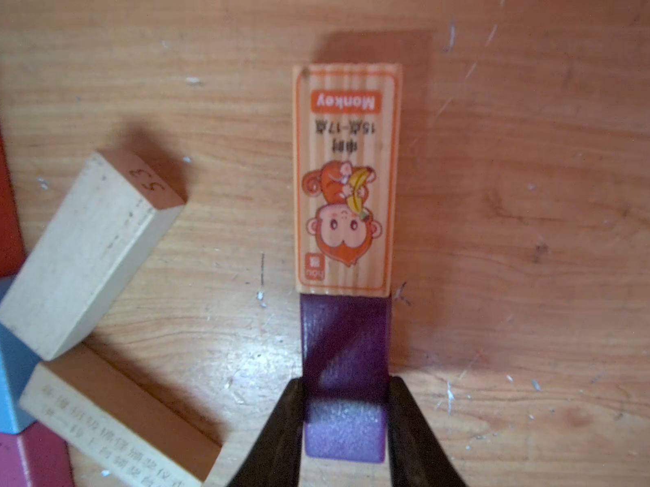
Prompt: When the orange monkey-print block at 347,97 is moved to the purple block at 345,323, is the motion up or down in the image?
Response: Down

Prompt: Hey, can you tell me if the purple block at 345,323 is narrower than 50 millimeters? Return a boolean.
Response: True

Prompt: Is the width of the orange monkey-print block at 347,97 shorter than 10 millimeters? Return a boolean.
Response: False

